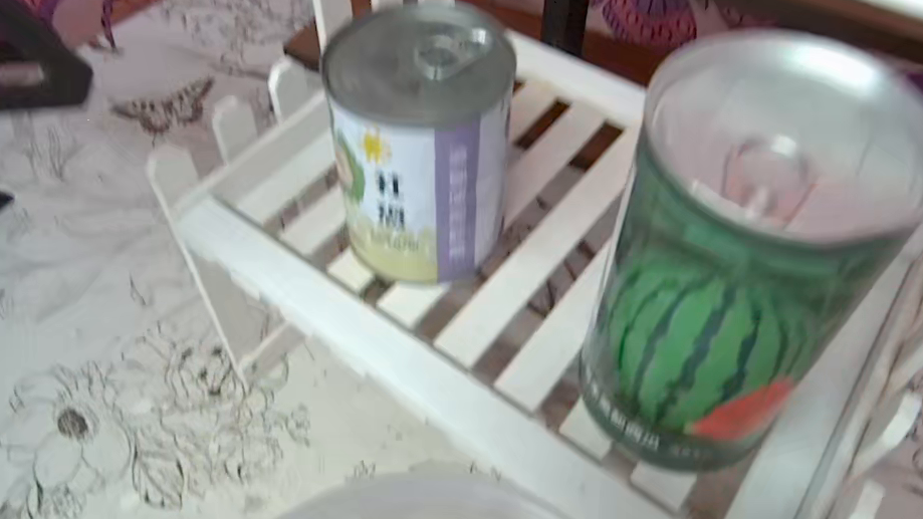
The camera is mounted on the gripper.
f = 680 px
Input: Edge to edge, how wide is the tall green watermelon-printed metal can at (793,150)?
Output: 2.6 inches
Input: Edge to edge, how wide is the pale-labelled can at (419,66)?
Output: 2.6 inches
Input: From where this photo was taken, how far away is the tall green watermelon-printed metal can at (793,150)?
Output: 6.9 inches
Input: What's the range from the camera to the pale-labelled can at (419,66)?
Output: 10.2 inches
